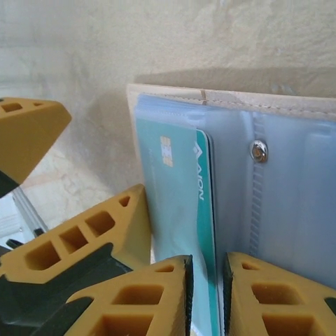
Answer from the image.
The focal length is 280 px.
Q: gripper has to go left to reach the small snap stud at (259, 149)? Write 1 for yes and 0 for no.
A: 0
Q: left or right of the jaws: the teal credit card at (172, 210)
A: left
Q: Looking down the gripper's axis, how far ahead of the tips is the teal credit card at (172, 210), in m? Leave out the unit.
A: 0.023
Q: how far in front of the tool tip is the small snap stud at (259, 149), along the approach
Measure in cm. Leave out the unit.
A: 0.6
